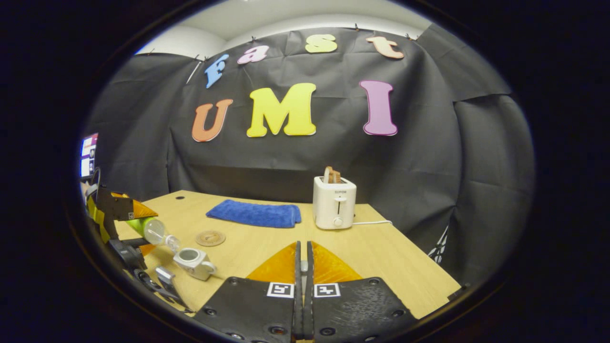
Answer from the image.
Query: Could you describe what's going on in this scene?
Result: A gripper with black and orange fingers points at a light wooden table holding a toaster, a folded blue cloth and a few small items on the left. Behind the table hangs a black backdrop decorated with large colorful letters.
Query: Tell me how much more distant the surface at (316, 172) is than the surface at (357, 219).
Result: 139 millimetres
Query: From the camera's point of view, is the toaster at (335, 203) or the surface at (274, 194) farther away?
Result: the surface at (274, 194)
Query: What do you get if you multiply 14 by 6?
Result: Multiplying 14 by 6 gives 84.
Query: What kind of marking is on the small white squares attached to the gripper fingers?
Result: Black-and-white square tag patterns
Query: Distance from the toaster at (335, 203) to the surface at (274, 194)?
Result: 393 millimetres
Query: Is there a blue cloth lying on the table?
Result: Yes, there is.
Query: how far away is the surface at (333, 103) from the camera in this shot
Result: 588 millimetres
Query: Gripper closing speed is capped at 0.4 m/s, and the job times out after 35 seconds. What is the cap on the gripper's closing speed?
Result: 0.4 m/s
